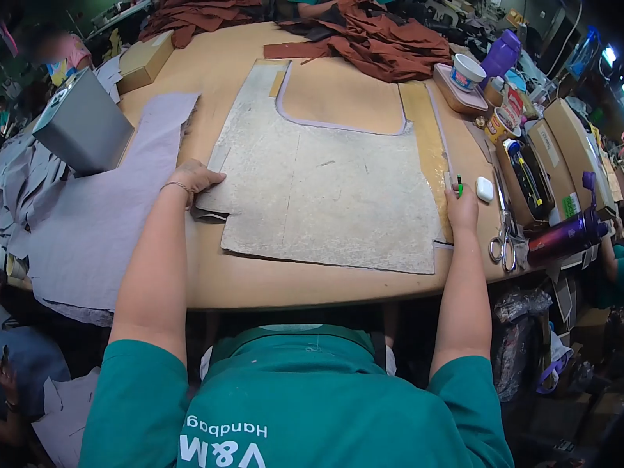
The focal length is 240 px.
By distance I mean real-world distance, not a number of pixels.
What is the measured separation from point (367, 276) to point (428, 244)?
0.124 meters

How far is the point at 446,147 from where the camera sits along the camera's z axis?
1.468 feet

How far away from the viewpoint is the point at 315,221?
0.378 metres

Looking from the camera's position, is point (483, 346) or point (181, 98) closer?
point (483, 346)

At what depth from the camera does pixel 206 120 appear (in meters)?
0.440

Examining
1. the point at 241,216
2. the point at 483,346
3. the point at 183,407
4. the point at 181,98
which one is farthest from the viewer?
the point at 181,98

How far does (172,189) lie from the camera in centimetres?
27.1

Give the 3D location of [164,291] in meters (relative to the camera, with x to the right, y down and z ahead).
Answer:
(-0.151, 0.060, 0.209)

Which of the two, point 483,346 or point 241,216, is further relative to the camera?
point 241,216

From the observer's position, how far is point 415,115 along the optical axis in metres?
0.470

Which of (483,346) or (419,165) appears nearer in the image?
(483,346)

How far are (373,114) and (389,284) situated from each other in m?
0.351

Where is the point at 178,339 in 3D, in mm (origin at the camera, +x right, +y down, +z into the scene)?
(-141, 113, 210)

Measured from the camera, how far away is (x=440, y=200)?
1.321 ft

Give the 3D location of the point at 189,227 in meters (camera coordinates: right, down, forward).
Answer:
(-0.204, -0.011, 0.366)

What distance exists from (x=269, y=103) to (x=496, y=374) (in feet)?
2.817

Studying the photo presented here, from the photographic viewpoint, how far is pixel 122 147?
0.402 m

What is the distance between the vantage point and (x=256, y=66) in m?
0.493

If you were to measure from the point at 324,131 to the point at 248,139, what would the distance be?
0.472ft

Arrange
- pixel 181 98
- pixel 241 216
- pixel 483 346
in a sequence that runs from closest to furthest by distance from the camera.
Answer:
1. pixel 483 346
2. pixel 241 216
3. pixel 181 98

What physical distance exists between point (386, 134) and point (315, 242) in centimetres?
27.1

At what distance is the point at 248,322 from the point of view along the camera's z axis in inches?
15.35

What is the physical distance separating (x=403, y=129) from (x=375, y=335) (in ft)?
1.378
